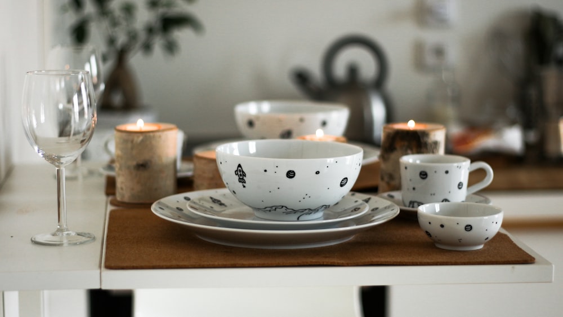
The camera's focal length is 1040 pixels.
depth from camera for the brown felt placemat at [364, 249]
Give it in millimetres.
1062 mm

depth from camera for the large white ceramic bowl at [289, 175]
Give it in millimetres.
1050 mm

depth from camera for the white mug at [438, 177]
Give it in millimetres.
1161 mm

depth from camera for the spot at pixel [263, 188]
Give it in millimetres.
1060 mm

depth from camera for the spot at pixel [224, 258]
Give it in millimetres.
1027 mm

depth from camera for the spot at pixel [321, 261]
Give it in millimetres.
1020 mm

